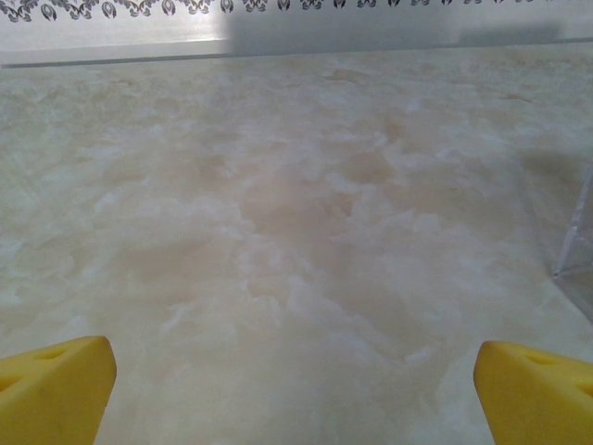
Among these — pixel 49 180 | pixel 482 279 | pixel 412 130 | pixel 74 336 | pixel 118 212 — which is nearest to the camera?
pixel 74 336

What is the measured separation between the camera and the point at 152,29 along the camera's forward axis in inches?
15.16

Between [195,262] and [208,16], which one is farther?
[208,16]

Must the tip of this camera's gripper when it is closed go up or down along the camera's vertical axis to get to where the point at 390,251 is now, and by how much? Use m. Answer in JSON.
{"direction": "up", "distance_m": 0.019}

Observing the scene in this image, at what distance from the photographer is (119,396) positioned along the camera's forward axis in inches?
6.11

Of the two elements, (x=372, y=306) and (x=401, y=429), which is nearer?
(x=401, y=429)

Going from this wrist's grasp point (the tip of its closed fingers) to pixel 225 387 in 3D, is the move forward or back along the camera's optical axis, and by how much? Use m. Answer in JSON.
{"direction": "forward", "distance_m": 0.064}

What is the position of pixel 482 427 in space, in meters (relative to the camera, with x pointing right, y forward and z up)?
(0.077, 0.145, -0.082)

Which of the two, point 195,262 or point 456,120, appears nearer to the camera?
point 195,262

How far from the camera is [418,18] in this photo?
1.324 ft

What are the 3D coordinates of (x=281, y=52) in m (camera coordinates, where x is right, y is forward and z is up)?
(-0.010, 0.415, 0.198)

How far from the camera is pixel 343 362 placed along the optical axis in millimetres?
164

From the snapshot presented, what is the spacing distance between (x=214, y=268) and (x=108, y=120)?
190 millimetres

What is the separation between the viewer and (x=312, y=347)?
0.556 ft

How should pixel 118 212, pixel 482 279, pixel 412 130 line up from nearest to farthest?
pixel 482 279, pixel 118 212, pixel 412 130

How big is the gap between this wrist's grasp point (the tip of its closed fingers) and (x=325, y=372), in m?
0.076

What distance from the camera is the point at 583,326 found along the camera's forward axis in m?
0.174

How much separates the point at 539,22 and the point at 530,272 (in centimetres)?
37.9

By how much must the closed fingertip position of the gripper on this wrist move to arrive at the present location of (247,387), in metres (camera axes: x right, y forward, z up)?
(-0.019, 0.063, -0.036)

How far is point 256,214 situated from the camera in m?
0.228

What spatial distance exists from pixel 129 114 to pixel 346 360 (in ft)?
0.889

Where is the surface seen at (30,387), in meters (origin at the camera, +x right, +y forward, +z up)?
(-0.048, 0.067, -0.030)

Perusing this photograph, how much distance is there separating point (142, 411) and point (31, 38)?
41.4 centimetres

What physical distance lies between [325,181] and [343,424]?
15.1 centimetres

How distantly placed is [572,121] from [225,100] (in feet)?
0.963

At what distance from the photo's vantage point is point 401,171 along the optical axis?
256 mm

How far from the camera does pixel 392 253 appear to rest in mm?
206
